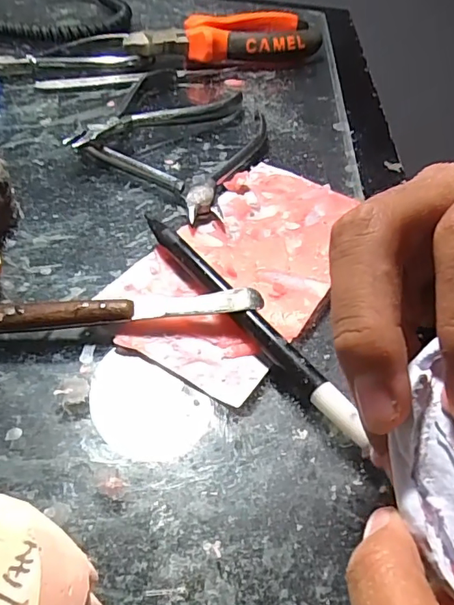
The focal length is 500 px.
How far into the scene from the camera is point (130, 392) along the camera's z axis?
0.566ft

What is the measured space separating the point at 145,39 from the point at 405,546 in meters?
0.36

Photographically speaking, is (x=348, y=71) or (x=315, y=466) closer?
(x=315, y=466)

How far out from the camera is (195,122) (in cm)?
30.7

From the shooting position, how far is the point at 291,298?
0.21 meters

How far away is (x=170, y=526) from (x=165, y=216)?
15.0cm

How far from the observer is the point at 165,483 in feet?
0.51

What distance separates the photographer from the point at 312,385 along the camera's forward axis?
6.67 inches

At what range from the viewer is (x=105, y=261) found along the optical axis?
22.2 cm

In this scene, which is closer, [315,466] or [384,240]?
[384,240]

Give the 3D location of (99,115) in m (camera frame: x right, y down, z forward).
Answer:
(-0.080, -0.117, 0.315)

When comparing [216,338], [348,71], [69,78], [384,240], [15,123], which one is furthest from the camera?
[348,71]

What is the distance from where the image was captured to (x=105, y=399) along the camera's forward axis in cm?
17.1

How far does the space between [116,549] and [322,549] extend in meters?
0.06

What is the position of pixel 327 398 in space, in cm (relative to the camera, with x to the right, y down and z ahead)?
(3.4, 3.2, 16.8)

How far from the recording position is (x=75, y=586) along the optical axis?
11.4 centimetres

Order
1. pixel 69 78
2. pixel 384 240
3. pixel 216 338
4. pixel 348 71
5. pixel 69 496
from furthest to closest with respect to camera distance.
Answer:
pixel 348 71
pixel 69 78
pixel 216 338
pixel 69 496
pixel 384 240

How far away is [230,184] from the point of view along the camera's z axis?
0.26 m

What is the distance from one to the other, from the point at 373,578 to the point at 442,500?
27mm

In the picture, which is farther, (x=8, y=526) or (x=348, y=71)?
(x=348, y=71)

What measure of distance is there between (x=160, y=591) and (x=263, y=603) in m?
0.03

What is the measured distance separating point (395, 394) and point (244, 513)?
0.07 metres

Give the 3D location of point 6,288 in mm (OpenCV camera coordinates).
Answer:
(-90, -6, 205)
